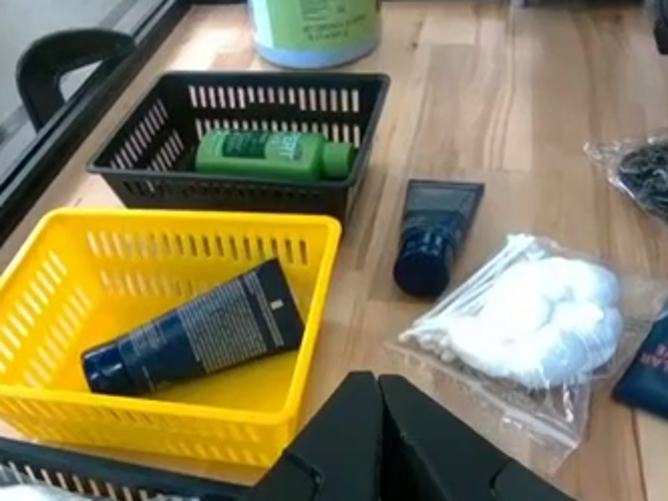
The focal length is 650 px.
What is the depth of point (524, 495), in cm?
6.6
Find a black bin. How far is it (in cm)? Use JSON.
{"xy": [320, 103], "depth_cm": 41.3}
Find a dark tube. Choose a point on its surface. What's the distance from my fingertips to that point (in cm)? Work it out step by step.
Where the fingertips would meet: at (374, 415), depth ≈ 11.0 cm
Dark tube: at (236, 326), depth ≈ 31.0 cm
Ahead = object depth - fingertip depth = 31.0 - 11.0 = 20.0 cm
Right of the fingertips ≈ -4.7 cm
Down from the fingertips ≈ -0.7 cm
Distance = sqrt(ahead^2 + right^2 + down^2) = sqrt(20.0^2 + (-4.7)^2 + (-0.7)^2) = 20.6 cm
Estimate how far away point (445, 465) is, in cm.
7.3
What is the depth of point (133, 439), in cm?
27.0
